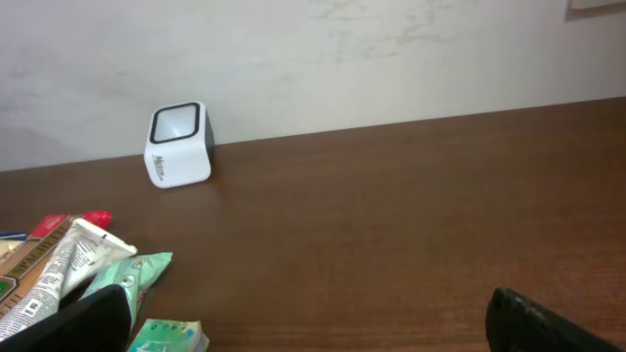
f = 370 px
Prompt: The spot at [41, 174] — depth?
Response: roughly 66.4 cm

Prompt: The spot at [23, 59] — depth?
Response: roughly 60.1 cm

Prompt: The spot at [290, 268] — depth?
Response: roughly 35.8 cm

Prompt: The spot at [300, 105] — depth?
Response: roughly 61.8 cm

